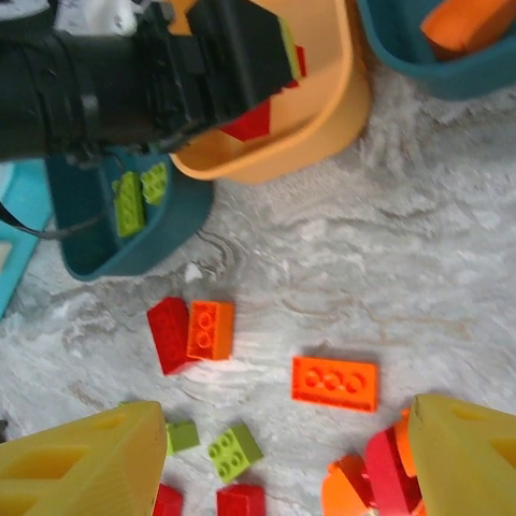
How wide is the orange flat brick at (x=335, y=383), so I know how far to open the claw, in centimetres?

3.2

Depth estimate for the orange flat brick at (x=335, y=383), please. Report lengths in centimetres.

29.4

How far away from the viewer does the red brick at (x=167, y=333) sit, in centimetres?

37.6

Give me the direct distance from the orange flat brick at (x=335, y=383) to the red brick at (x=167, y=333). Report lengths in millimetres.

164

